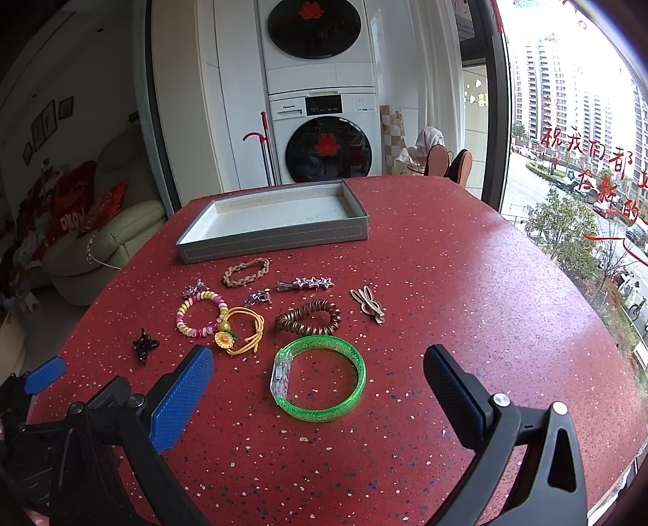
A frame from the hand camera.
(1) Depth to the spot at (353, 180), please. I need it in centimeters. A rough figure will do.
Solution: 61 cm.
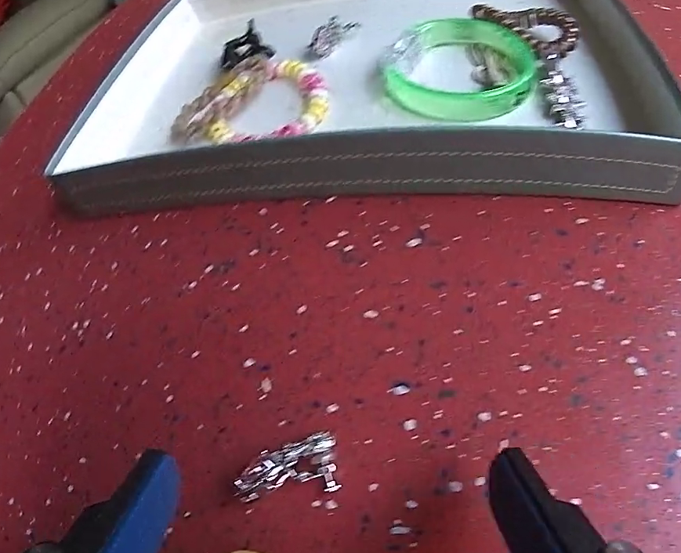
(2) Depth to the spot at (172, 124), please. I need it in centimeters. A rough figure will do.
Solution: 26 cm.
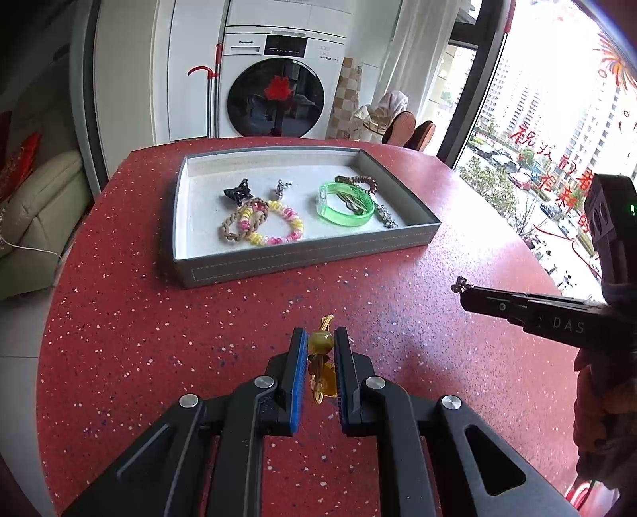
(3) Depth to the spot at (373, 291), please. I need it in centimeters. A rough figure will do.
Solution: 23 cm.
